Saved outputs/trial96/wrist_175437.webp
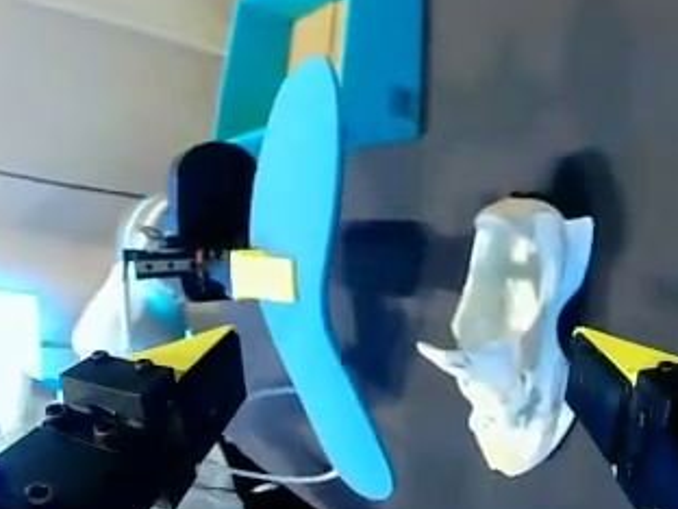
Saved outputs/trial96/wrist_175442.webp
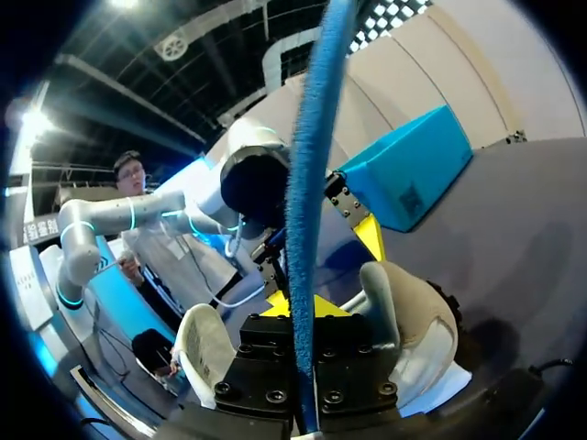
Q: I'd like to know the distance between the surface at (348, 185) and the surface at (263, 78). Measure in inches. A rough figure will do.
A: 246 inches.
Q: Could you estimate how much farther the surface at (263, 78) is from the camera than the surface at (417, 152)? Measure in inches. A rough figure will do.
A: 169 inches.
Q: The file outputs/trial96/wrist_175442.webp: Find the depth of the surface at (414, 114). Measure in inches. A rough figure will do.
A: 66 inches.
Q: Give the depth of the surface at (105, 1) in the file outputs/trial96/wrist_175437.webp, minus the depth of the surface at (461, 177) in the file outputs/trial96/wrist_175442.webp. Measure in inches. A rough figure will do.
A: 46 inches.
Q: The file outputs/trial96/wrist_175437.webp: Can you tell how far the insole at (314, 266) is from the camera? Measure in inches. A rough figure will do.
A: 9 inches.
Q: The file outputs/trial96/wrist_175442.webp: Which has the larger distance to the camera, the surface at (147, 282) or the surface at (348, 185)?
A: The surface at (147, 282).
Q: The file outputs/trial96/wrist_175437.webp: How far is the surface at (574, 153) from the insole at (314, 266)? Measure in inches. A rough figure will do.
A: 13 inches.
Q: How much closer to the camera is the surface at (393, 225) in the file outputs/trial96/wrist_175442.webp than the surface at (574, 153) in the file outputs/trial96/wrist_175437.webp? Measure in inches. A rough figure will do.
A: 3 inches.
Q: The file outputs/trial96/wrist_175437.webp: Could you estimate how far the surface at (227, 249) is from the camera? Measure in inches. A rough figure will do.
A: 13 inches.
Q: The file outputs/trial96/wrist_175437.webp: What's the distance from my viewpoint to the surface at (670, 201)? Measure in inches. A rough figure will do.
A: 13 inches.
